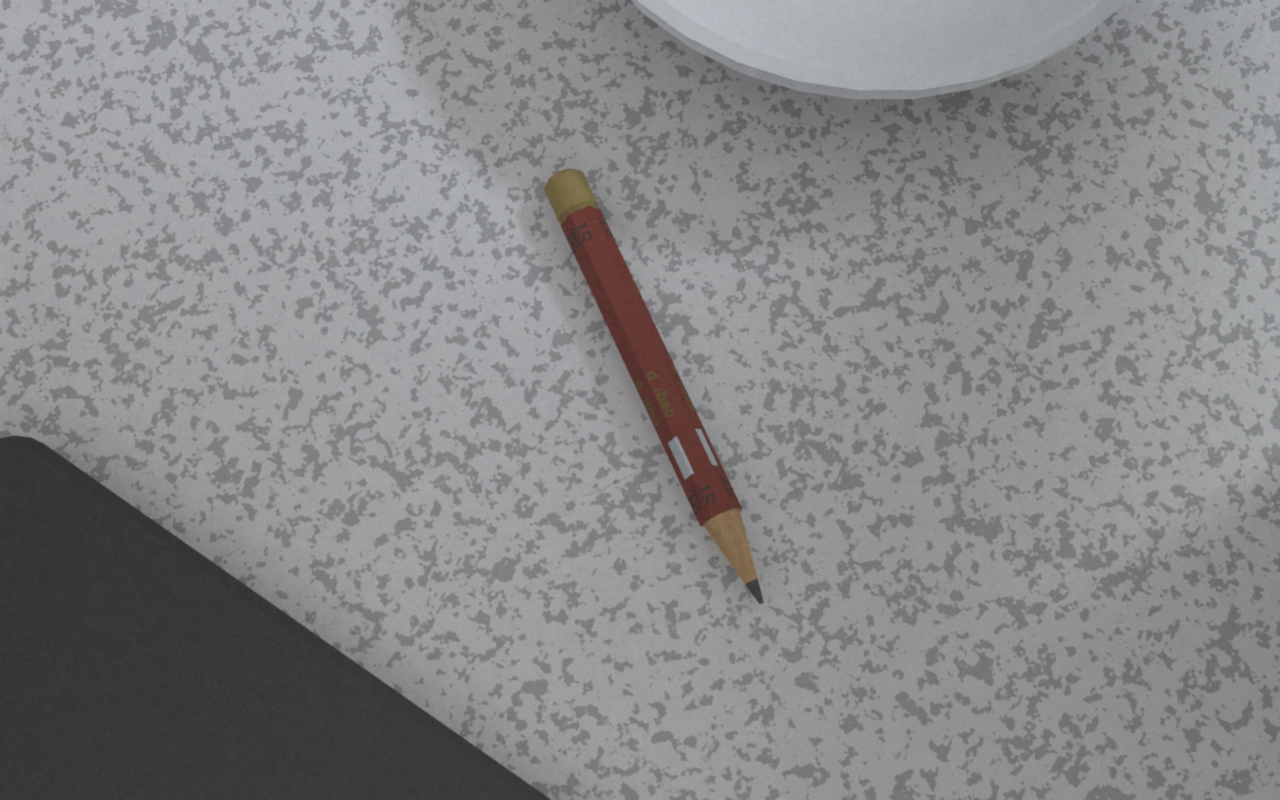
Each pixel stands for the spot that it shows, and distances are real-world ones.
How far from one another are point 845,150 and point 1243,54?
78 millimetres

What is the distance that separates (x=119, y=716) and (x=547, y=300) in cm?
10.1

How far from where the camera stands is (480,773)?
0.260 m

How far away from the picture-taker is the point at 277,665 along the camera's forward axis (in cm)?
26.5

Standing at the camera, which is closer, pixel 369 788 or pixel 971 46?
pixel 369 788

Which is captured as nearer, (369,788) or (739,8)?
(369,788)

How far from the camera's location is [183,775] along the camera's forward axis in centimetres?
26.0

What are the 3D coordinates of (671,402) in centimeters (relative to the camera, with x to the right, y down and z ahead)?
(0.5, 0.0, 28.2)

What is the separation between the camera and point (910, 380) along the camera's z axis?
29.1 centimetres

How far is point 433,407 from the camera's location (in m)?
0.290

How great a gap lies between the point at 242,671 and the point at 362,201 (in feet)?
0.293

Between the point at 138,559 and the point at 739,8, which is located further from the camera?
the point at 739,8

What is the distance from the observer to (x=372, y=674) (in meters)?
0.266

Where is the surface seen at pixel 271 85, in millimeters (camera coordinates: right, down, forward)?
(-69, -59, 309)

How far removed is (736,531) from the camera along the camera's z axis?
0.277 metres

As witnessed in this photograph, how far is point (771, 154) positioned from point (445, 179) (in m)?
0.060

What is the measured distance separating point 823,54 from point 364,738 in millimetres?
146

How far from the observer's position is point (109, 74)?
310 mm

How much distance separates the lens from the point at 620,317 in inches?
11.30

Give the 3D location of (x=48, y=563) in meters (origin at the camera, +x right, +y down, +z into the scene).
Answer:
(-0.097, 0.027, 0.270)

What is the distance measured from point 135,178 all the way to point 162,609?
0.085 m
